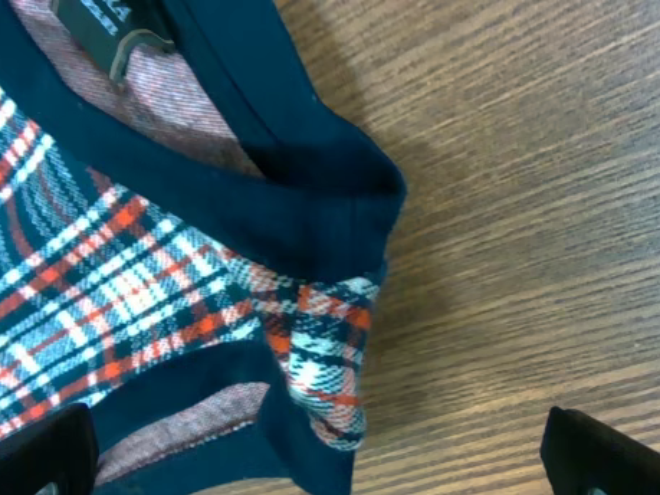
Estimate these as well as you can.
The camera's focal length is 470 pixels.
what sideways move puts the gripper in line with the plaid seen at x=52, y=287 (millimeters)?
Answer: left: 91
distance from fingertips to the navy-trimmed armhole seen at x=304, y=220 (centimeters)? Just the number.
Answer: 4.4
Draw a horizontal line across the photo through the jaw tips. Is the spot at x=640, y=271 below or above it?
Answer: above
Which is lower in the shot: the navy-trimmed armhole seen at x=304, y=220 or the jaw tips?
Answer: the jaw tips
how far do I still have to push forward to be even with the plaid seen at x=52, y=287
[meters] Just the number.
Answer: 0.061
